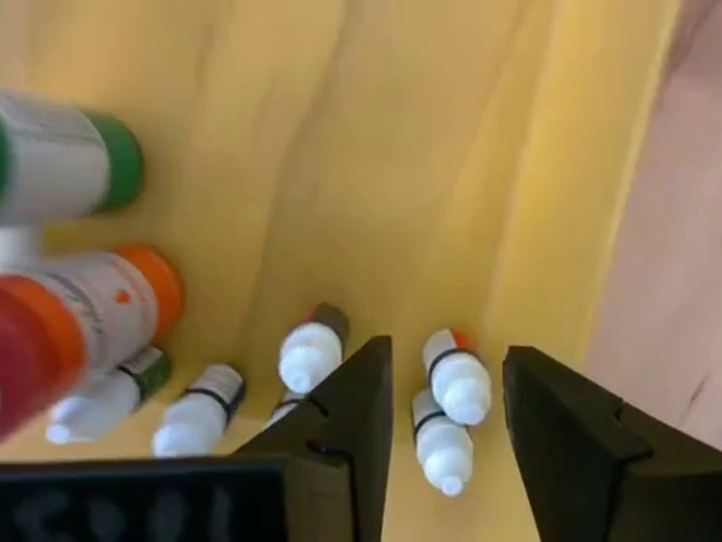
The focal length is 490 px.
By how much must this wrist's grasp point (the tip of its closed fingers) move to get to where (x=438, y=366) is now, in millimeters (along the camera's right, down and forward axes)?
(3, 9, 41)

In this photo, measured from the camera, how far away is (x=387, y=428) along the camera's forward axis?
0.300 ft

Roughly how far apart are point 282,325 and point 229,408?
0.109 feet

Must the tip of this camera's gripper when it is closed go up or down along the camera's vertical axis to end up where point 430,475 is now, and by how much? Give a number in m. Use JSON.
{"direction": "down", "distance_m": 0.040}

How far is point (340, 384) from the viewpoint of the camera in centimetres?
8.0

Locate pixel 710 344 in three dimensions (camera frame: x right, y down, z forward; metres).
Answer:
(0.133, 0.028, 0.172)

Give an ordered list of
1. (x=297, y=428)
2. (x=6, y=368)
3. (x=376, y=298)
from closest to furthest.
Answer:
(x=297, y=428), (x=6, y=368), (x=376, y=298)

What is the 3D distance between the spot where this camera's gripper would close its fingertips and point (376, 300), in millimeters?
70

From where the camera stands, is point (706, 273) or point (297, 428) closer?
point (297, 428)

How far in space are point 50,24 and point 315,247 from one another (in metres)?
0.109

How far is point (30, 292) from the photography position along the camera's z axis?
116 millimetres

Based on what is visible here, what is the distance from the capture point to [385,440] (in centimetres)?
9.0

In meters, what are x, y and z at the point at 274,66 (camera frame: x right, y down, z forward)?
(-0.028, -0.067, 0.164)

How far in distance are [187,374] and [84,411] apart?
0.044 m

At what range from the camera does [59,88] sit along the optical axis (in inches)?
6.64

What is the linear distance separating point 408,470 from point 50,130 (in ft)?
0.520

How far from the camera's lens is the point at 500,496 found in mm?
187

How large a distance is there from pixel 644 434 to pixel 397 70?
136 millimetres

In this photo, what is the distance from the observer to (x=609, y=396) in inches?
2.92

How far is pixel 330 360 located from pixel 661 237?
12.6 centimetres

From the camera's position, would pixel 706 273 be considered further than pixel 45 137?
Yes

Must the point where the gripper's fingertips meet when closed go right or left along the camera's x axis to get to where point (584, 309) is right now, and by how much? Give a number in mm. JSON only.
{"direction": "right", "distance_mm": 61}

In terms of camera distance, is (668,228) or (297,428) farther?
(668,228)

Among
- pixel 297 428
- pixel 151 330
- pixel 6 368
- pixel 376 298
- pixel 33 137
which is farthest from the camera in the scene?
pixel 376 298

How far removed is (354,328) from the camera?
17.8cm

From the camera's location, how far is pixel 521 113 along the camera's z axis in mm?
162

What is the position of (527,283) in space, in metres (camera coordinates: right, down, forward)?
(0.060, 0.005, 0.172)
